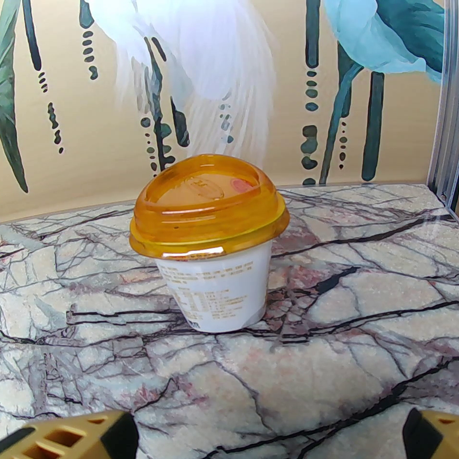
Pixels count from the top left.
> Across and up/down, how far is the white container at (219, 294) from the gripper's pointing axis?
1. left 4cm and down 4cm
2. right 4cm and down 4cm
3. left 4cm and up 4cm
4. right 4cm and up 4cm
1
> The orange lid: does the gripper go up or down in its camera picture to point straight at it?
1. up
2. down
1
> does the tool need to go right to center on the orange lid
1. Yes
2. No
2
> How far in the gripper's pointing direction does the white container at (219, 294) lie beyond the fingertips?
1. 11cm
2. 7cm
1
